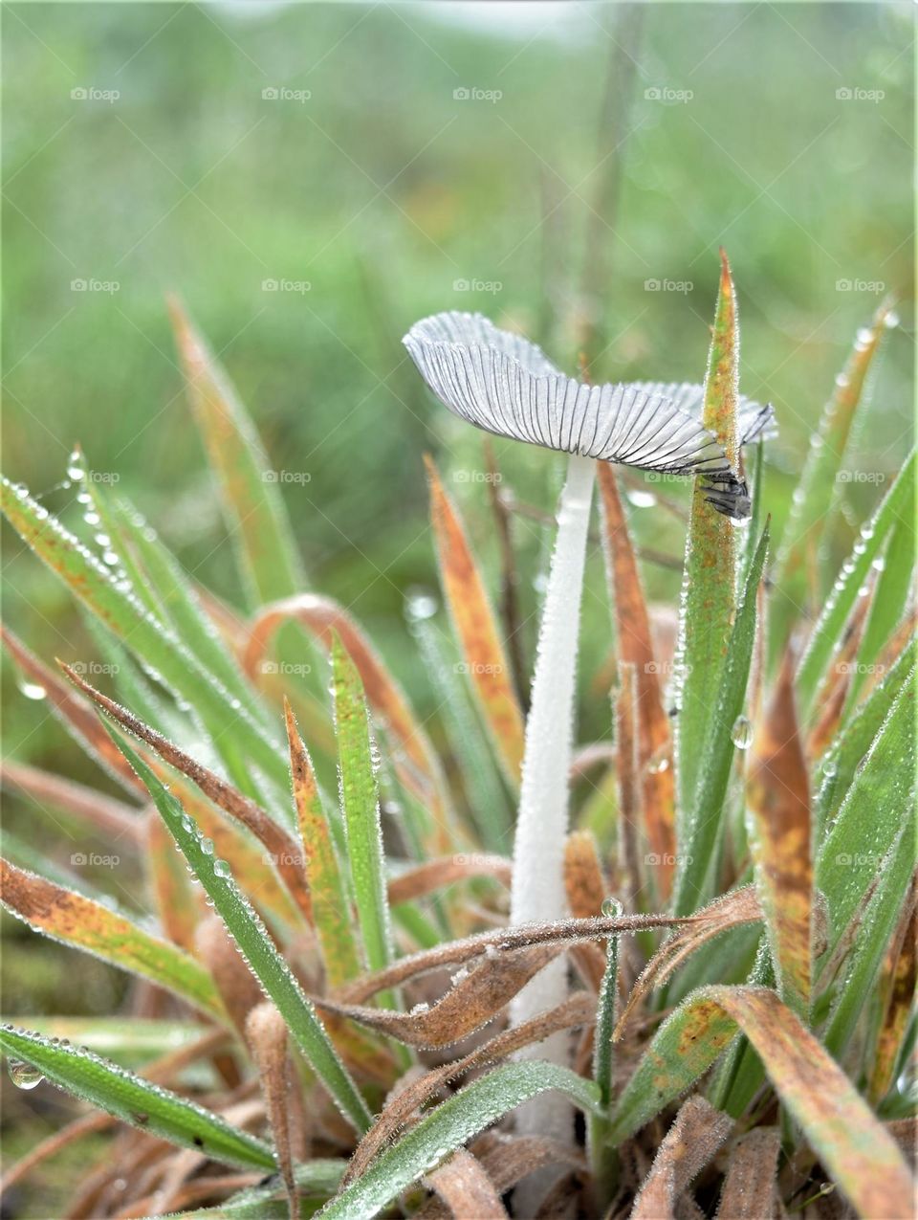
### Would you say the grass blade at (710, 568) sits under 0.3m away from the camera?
Yes

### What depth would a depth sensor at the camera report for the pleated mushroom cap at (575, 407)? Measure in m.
0.113m

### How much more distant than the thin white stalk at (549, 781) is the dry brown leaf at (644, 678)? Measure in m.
0.022m

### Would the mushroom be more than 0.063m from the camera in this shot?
Yes

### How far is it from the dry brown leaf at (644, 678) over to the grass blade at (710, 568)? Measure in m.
0.027m

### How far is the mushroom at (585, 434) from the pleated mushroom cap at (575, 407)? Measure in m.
0.004m

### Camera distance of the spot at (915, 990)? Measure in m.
0.130m

